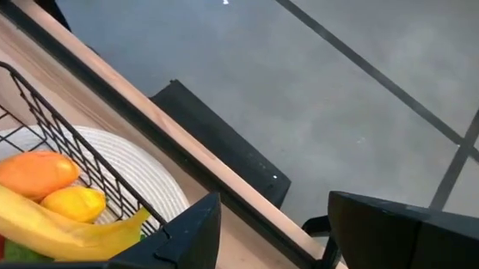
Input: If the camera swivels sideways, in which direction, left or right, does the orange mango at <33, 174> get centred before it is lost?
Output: Left.
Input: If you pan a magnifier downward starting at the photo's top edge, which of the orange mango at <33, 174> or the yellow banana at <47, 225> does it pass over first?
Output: The orange mango.
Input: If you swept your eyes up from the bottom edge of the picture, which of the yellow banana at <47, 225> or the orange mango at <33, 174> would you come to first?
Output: The yellow banana.
